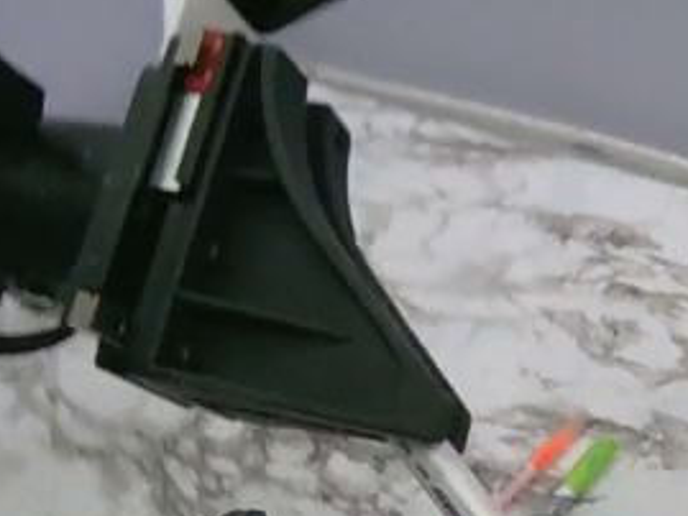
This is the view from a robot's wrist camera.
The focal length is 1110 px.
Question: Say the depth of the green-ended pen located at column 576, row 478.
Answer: roughly 575 mm

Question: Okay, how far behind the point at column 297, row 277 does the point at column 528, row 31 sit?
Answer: roughly 546 mm

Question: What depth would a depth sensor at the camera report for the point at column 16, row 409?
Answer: roughly 710 mm

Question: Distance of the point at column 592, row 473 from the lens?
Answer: roughly 578 mm

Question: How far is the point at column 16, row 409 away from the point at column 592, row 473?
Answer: roughly 354 mm

